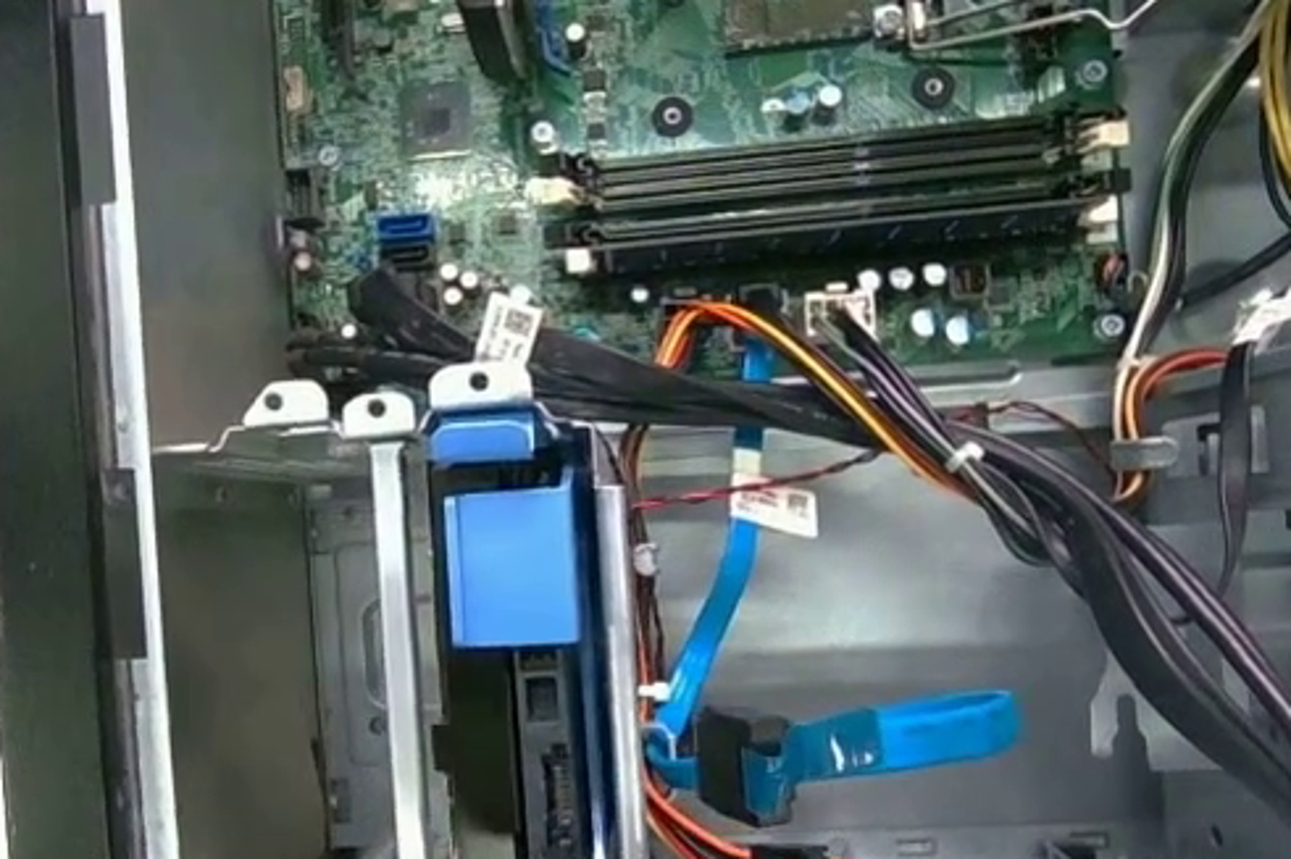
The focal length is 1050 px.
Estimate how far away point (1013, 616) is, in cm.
31.7
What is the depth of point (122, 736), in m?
0.173
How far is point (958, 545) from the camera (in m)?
0.319
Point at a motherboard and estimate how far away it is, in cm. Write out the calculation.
Pixel: (608, 101)
Edge pixels: (282, 124), (1124, 124)
Apparent size = 1124 - 282 = 842 px
Physical size ≈ 24.1 cm
Distance from the camera = focal length * physical size / apparent size = 1050 * 24.1 / 842 = 30.1 cm
